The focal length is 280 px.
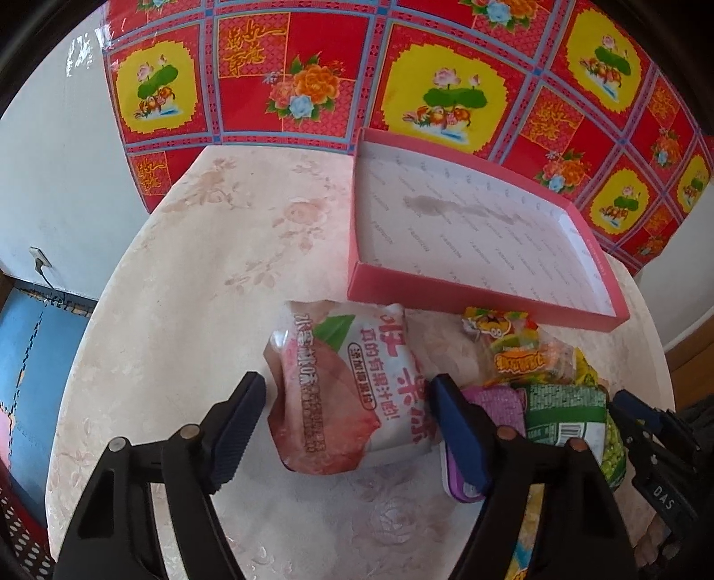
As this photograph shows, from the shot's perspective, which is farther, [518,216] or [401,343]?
[518,216]

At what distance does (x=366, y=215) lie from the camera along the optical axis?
0.190m

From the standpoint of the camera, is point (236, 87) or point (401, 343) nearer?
point (401, 343)

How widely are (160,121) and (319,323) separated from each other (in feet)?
0.979

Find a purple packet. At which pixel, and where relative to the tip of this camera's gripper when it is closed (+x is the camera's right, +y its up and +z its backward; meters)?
(496, 402), offset (0.074, -0.014, 0.018)

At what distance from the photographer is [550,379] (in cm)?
13.0

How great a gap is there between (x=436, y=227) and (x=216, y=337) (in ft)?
0.563

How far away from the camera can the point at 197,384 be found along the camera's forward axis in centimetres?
11.4

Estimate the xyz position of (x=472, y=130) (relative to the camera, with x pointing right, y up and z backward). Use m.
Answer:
(0.125, 0.169, -0.206)

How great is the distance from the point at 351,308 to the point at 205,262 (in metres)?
0.099

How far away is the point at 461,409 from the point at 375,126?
9.73 inches

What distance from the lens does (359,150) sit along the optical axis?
21.5 centimetres

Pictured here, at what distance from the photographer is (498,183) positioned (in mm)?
246

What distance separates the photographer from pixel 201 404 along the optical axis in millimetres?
110

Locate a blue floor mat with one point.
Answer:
[31,357]

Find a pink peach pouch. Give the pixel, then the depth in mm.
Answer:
[344,388], 96 mm

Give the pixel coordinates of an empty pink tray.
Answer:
(482, 286)

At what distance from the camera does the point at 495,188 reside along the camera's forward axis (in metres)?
0.250

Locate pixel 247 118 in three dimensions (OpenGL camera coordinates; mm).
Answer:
(-97, 183, -213)

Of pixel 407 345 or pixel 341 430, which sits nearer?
pixel 341 430

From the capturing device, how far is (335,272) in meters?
0.162
